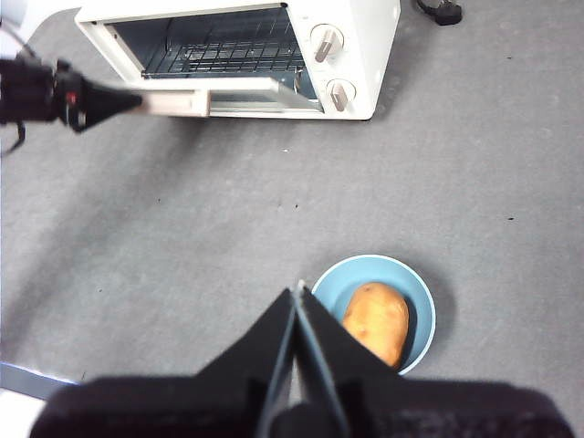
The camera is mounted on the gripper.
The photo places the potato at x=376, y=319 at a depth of 14.8 inches.
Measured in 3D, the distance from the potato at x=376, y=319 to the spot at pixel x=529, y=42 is 17.6 inches.
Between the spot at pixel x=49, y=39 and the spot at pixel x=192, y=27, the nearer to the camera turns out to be the spot at pixel x=192, y=27.
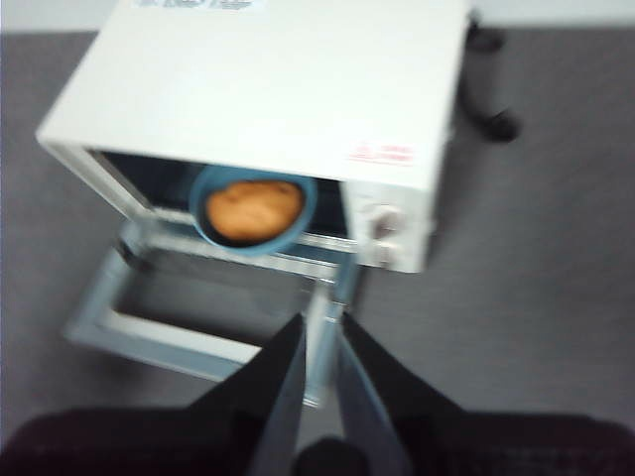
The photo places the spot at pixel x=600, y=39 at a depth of 24.7 inches.
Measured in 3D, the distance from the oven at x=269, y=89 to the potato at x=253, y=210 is 4.3 inches.
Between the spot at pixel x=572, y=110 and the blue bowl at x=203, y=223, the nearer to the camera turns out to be the blue bowl at x=203, y=223.
